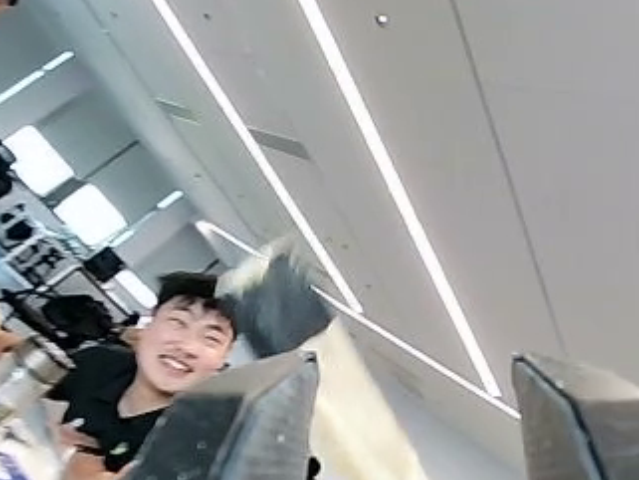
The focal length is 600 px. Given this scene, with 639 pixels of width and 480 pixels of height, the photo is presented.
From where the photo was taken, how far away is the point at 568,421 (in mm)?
65

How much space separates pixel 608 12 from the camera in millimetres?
2004

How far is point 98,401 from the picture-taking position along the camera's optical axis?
48.29 inches

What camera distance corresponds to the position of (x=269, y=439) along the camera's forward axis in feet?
0.245

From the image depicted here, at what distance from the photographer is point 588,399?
0.068m

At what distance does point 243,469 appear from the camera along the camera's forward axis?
2.61 inches

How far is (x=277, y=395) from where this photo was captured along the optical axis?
0.078m

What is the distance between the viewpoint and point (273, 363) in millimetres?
89

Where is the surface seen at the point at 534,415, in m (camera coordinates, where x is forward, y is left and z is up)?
(0.080, -0.030, -0.025)

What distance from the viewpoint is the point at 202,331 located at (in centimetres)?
113.8

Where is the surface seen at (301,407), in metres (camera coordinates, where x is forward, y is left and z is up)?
(0.089, 0.003, -0.025)
